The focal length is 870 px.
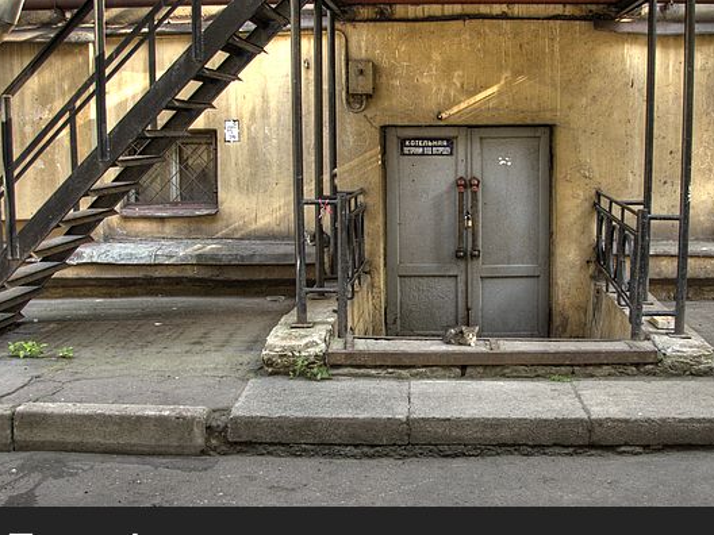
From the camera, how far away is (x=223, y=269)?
30.9ft

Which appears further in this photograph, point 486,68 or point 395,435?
point 486,68

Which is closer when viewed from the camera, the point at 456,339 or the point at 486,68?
the point at 456,339

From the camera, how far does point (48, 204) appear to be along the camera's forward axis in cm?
734

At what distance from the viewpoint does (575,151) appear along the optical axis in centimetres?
877

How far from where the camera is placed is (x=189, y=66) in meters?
7.25

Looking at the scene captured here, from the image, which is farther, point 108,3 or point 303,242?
point 108,3

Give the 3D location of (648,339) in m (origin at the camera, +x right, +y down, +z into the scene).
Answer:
(2.30, 0.57, 6.72)

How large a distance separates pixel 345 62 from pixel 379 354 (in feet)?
11.6

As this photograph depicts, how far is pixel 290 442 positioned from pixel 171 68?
3329mm

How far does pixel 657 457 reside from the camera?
5.46 meters

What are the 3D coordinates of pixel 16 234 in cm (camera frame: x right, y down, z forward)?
(-285, -28, 757)

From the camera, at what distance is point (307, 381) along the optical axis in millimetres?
6491

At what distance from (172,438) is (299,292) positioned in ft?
5.39

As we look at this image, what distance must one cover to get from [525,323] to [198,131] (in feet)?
13.3

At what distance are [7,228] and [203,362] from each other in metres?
2.00

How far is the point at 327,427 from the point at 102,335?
3.13m

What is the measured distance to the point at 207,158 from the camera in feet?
31.6

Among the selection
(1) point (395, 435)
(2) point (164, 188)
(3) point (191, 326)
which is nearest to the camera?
(1) point (395, 435)

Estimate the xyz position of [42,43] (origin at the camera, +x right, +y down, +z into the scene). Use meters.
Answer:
(-3.29, -2.36, 9.39)

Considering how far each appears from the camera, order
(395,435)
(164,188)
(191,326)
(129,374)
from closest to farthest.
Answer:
(395,435), (129,374), (191,326), (164,188)

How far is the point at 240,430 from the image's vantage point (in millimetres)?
5790

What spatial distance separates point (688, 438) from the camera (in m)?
5.52
